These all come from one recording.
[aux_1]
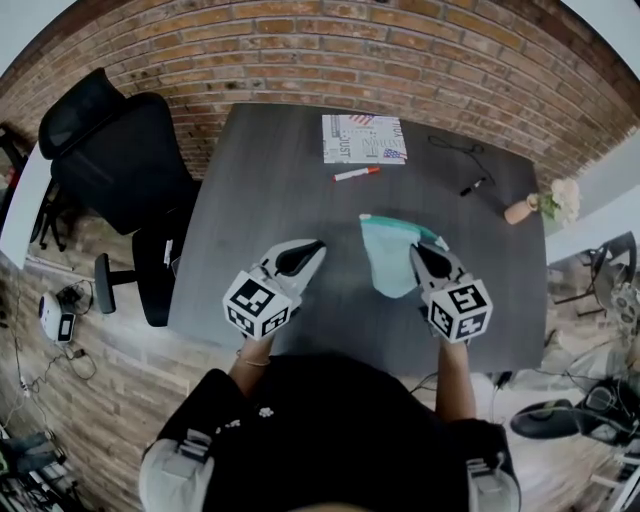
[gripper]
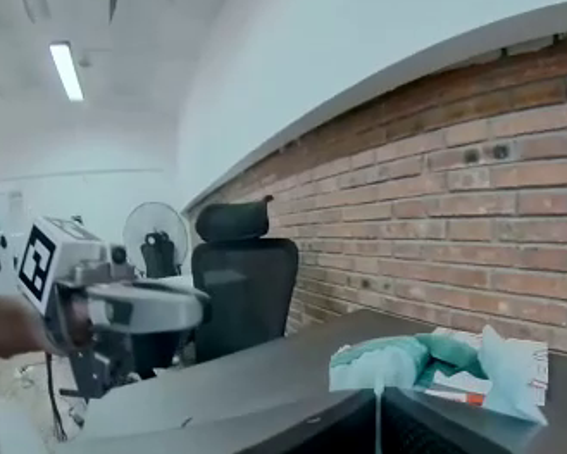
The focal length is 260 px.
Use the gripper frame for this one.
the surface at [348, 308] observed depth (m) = 0.933
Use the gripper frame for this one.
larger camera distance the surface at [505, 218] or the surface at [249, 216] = surface at [249, 216]
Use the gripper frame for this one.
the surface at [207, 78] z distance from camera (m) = 2.435
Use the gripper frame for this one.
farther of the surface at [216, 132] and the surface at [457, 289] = surface at [216, 132]
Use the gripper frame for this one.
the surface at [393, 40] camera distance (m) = 0.538
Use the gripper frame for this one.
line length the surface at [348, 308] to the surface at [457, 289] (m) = 0.473
